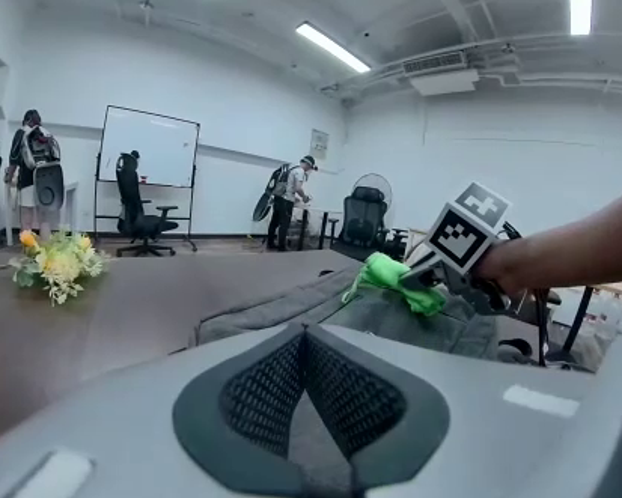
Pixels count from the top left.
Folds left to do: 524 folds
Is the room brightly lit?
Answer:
Yes, the room is bright, with lit strip lights on the ceiling.
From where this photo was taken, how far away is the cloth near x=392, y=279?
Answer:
About 38 cm.
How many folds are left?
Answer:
There are 524 folds left to do.
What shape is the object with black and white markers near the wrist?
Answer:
It is shaped like a cube.
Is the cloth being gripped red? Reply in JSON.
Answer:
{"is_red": false, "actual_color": "bright green"}
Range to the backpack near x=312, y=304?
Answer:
About 38 cm.
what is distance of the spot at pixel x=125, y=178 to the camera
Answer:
About 166 cm.
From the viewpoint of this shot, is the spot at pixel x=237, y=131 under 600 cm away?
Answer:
Yes.
